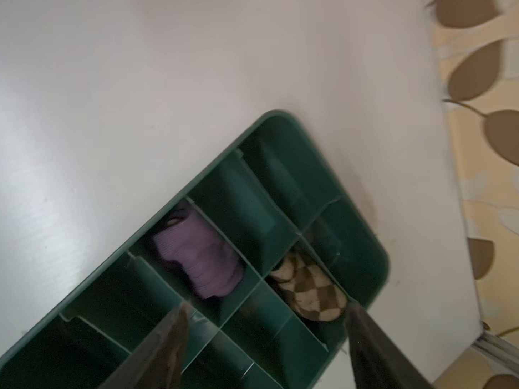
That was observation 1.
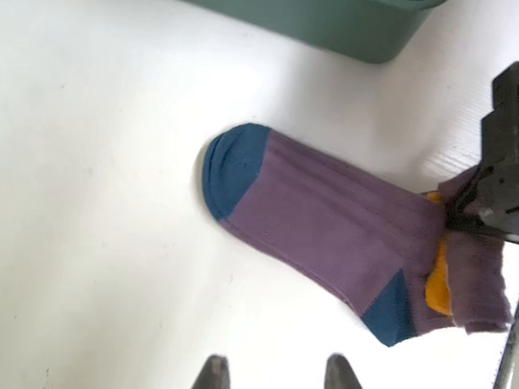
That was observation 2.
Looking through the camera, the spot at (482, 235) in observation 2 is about 0.197 m away.
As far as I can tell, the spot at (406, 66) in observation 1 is 0.388 m from the camera.
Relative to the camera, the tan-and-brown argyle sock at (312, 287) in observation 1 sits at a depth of 0.275 m.
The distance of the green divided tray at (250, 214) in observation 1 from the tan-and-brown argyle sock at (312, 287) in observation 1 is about 0.111 m.
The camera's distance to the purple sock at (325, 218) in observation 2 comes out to 0.246 m.
